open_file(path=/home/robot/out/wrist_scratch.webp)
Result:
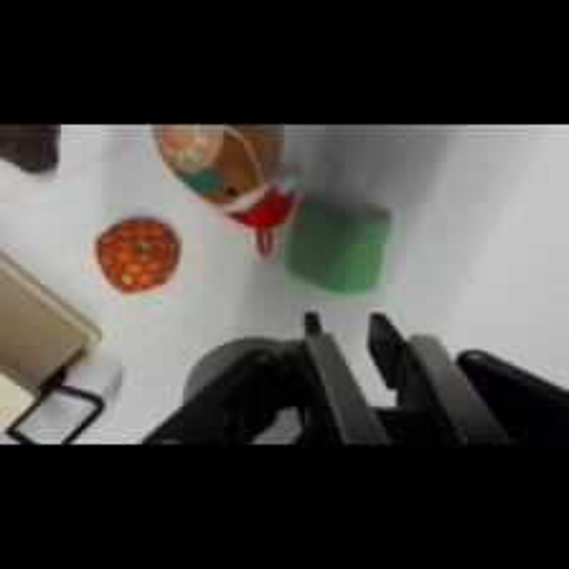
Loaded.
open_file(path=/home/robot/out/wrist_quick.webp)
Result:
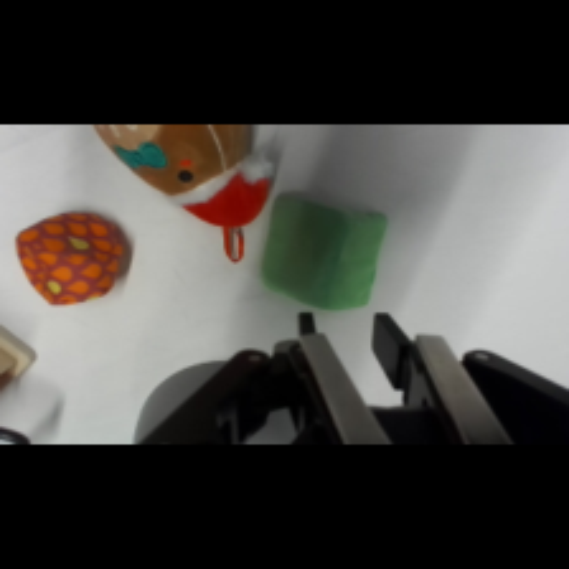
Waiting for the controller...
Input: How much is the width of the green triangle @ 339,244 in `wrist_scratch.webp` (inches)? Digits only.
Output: 3.6
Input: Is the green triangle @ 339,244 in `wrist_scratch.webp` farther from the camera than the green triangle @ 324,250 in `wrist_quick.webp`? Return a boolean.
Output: true
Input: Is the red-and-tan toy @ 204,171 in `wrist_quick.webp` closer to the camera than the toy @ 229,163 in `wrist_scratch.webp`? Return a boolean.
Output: true
